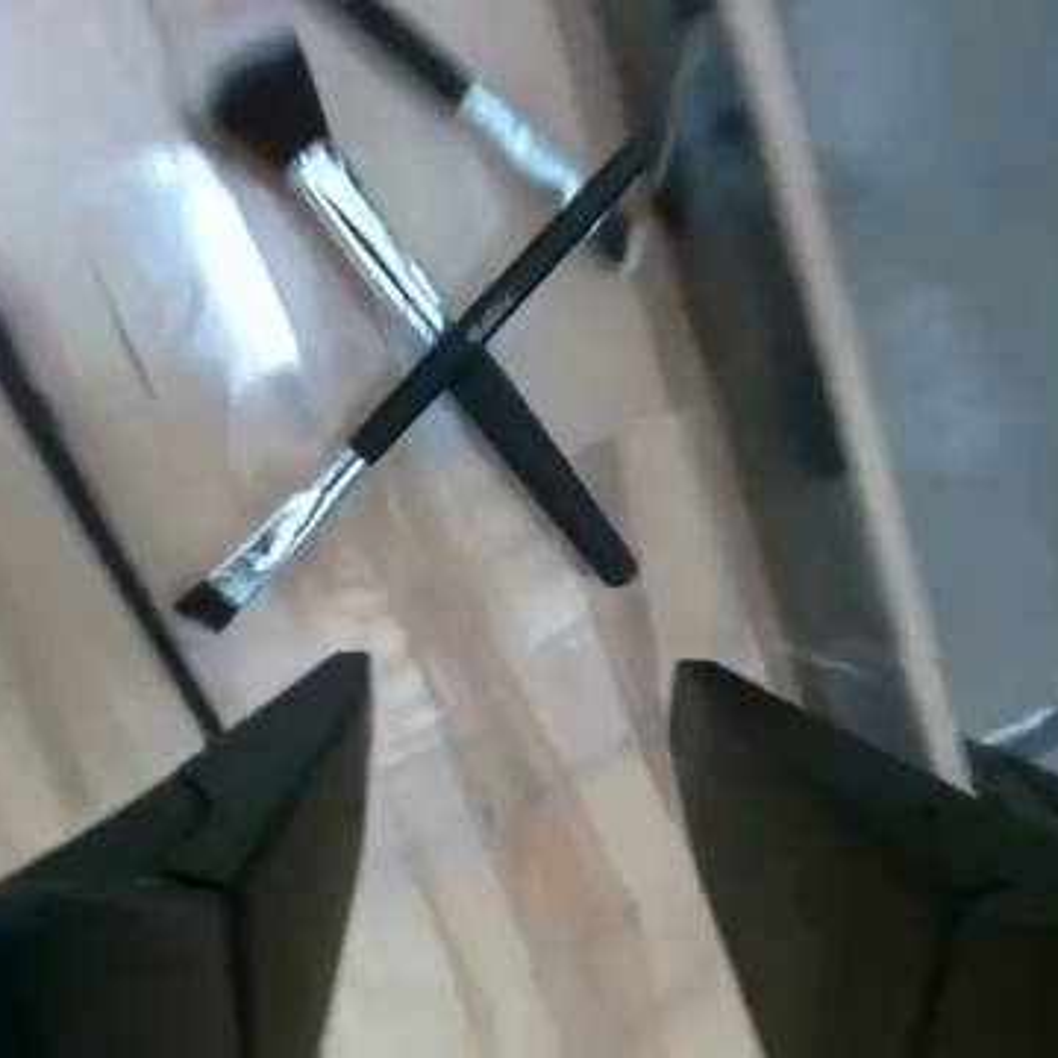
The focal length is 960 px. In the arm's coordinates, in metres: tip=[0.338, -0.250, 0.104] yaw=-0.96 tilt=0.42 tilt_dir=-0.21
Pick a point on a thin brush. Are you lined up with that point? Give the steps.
Thin brush: pixel (221, 592)
Going straight down, the gripper lands at: (324, 579)
Offset right in the image ≈ -0.023 m
Offset up in the image ≈ -0.003 m
Image right, in the arm's axes = (cos(yaw), sin(yaw)) = (cos(-0.96), sin(-0.96)) = (0.574, -0.819)
Image up, in the arm's axes = (-sin(yaw), cos(yaw)) = (0.819, 0.574)
Move = offset right × image right + offset up × image up = -0.023 × (0.574, -0.819) + (-0.003) × (0.819, 0.574) = (-0.016, 0.017) m
Target = tip + move = (0.338, -0.250) + (-0.016, 0.017) = (0.322, -0.233) m
Length of the move = √((-0.016)² + 0.017²) = 0.023 m
Lined up (within 0.02 m)? 0.023 ≥ 0.02, so no
